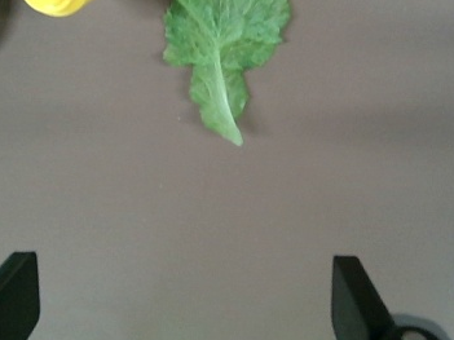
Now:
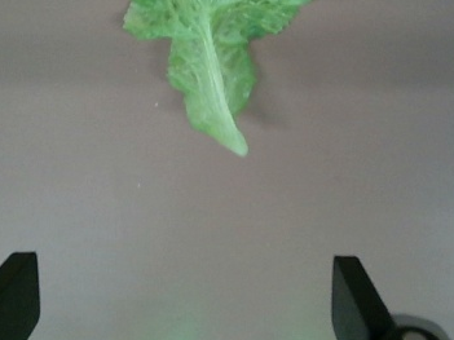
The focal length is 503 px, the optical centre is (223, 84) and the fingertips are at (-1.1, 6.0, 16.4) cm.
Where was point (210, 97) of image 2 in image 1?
[218, 102]
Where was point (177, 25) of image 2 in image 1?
[198, 55]
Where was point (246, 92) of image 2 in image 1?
[241, 104]
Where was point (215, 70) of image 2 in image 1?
[222, 84]
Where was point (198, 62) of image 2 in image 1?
[210, 80]
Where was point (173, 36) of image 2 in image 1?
[195, 63]
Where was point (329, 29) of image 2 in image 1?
[295, 62]
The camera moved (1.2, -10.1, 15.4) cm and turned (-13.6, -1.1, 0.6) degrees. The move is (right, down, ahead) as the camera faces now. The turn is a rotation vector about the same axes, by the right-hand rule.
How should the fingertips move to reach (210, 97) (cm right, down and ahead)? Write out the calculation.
Match in image 1: (218, 102)
Lens distortion: small
Corrected for the turn = (218, 102) rotated by (13.6, 1.1, -0.6) degrees = (227, -19)
Disparity in y = -19 - 97 = -116 px
Pixels from centre = -19 - 84 = -103 px
Depth = (focal length * move down - pixels from centre * move ahead) / disparity = (503 * (-10.1) - (-103) * 15.4) / (-116) = (-5080.3 - (-1586.2)) / (-116) = -3494.1 / (-116) = 30.1 cm
Right of the camera = (x - centre x) * depth / focal length = (210 - 223) * 30.1 / 503 = -0.8 cm
Down from the camera = (y - centre y) * depth / focal length = (97 - 84) * 30.1 / 503 = 0.8 cm
From the fingertips = (right, down, depth) - fingertips = (-0.8, 0.8, 30.1) - (-1.1, 6.0, 16.4) = (0.3, -5.2, 13.7) cm
Between the fingers? no
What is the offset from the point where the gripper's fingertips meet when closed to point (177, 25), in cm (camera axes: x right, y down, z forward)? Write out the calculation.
Match in image 1: (198, 55)
Lens distortion: small
Corrected for the turn = (198, 55) rotated by (13.6, 1.1, -0.6) degrees = (206, -69)
Disparity in y = -69 - 25 = -94 px
Pixels from centre = -69 - 84 = -153 px
Depth = (focal length * move down - pixels from centre * move ahead) / disparity = (503 * (-10.1) - (-153) * 15.4) / (-94) = (-5080.3 - (-2356.2)) / (-94) = -2724.1 / (-94) = 29.0 cm
Right of the camera = (x - centre x) * depth / focal length = (177 - 223) * 29.0 / 503 = -2.7 cm
Down from the camera = (y - centre y) * depth / focal length = (25 - 84) * 29.0 / 503 = -3.4 cm
From the fingertips = (right, down, depth) - fingertips = (-2.7, -3.4, 29.0) - (-1.1, 6.0, 16.4) = (-1.6, -9.4, 12.6) cm
Between the fingers? no
